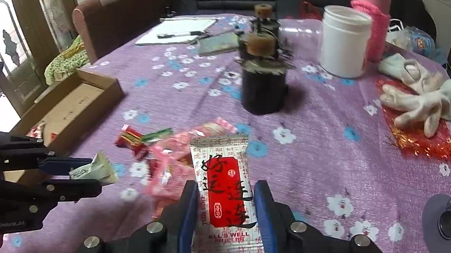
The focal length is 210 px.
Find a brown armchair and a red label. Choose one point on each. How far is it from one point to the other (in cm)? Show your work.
Brown armchair: at (109, 19), depth ≈ 115.8 cm
Red label: at (227, 208), depth ≈ 11.1 cm
Difference in the image plane ≈ 113.4 cm
Depth difference = 115.8 - 11.1 = 104.7 cm
Distance = sqrt(difference in the image plane^2 + depth difference^2) = sqrt(113.4^2 + 104.7^2) = 154.3 cm
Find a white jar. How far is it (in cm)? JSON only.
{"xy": [346, 27], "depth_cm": 25.4}
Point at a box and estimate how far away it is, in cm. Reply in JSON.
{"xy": [74, 107], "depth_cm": 35.4}
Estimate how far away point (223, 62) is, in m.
0.39
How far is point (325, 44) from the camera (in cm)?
30.3
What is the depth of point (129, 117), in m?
0.31
